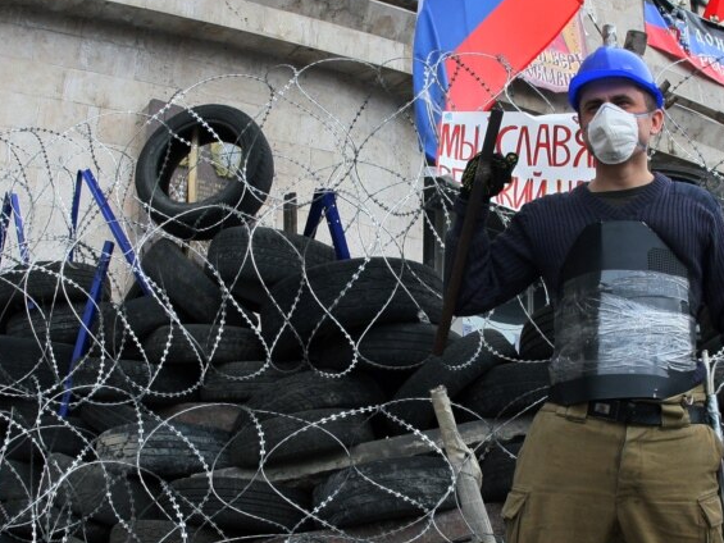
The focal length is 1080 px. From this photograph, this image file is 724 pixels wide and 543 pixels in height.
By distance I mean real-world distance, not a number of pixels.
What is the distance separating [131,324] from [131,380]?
63 cm

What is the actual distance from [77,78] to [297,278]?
6597 mm

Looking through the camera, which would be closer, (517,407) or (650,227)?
(650,227)

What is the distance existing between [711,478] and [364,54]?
1005 cm

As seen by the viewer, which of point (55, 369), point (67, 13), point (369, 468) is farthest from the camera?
point (67, 13)

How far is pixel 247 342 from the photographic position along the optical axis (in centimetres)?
601

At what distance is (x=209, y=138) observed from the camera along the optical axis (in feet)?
36.4

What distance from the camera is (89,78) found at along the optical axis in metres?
11.5

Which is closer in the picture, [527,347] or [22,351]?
[527,347]

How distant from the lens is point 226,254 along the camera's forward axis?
20.2ft

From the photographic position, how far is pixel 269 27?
11841 millimetres

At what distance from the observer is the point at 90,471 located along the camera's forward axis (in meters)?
5.29

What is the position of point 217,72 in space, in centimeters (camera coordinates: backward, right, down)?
(-1195, -153, -215)

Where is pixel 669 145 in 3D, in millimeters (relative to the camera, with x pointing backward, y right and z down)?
(-14436, 4204, -1732)

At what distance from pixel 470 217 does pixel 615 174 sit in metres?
0.43

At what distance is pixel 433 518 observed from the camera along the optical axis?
4642 millimetres

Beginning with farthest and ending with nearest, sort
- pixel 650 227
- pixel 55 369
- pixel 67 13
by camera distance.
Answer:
pixel 67 13 → pixel 55 369 → pixel 650 227

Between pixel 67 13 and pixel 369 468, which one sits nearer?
pixel 369 468

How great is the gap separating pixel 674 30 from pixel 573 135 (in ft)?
33.0

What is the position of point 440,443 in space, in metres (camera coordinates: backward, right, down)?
(-4.82, 0.35, 0.76)

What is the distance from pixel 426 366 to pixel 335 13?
7.88m

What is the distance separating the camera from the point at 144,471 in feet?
17.2

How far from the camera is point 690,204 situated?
296cm
